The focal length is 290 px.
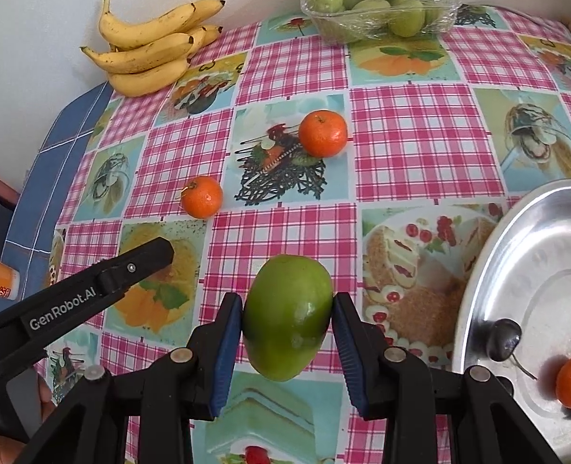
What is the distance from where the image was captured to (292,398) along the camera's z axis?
0.181 m

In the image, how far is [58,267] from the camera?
31.4cm

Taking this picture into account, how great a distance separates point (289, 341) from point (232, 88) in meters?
0.302

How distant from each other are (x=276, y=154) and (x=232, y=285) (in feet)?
0.402

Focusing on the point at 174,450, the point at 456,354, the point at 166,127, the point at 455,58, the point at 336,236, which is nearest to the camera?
the point at 174,450

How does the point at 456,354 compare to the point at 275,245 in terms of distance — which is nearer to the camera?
the point at 456,354

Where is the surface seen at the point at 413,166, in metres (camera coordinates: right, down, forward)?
(0.103, -0.052, 0.215)

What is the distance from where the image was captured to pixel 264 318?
0.107 metres

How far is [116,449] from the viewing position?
0.047 m

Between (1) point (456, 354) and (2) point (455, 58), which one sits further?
(2) point (455, 58)

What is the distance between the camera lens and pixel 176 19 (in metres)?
0.308

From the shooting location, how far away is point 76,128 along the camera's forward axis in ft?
1.469

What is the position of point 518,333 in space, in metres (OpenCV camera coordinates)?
(0.147, 0.065, 0.133)

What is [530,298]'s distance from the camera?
15.0cm

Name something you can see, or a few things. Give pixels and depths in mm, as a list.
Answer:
- green mango [288, 317]: 104 mm
- steel plate [524, 251]: 160 mm

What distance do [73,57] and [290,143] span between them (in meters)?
0.562

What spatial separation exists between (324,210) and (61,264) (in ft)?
1.164

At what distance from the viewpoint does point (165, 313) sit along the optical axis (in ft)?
0.774
